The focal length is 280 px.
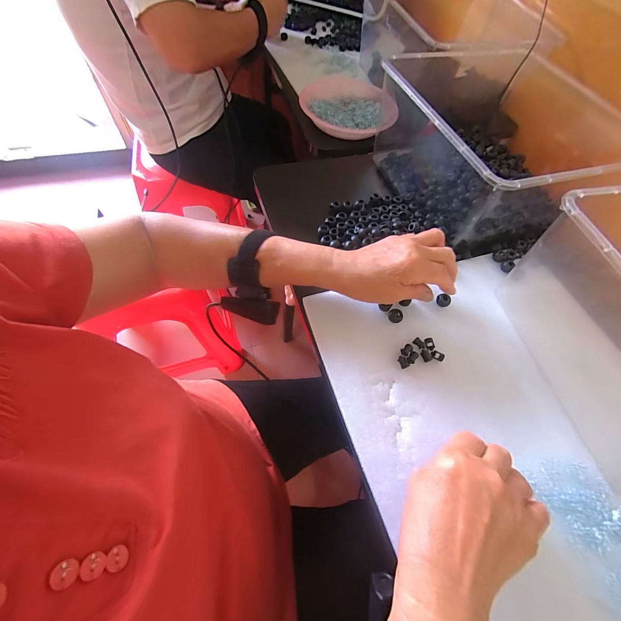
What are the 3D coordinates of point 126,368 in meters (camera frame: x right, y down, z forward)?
(-0.150, 0.047, 0.231)

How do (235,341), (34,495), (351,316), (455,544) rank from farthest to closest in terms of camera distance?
1. (235,341)
2. (351,316)
3. (455,544)
4. (34,495)

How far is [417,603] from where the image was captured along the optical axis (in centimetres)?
17.8

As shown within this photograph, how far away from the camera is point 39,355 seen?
187 mm

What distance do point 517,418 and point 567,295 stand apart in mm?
208

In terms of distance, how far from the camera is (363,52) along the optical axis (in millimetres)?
743

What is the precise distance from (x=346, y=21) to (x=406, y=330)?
0.93m

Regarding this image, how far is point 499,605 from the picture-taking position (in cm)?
24.4

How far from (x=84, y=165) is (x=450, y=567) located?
2.03 meters

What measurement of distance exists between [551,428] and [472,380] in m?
0.09

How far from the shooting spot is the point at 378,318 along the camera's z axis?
0.36m

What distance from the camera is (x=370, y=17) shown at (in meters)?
0.76

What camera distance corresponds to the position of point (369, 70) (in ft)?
2.19

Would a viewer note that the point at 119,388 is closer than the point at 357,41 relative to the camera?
Yes

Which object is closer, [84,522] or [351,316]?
[84,522]

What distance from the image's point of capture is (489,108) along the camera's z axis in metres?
0.56

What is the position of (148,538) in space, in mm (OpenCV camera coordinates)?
(-103, 145, 181)

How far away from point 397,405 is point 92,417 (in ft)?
0.90

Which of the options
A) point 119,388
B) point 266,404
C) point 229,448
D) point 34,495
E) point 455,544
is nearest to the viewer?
point 34,495

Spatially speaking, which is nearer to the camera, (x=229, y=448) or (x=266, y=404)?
(x=229, y=448)

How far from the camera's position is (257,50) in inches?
23.87

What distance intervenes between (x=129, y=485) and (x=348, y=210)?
0.42 meters

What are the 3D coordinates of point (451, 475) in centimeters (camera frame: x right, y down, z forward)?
(10.2, 11.9, 20.6)
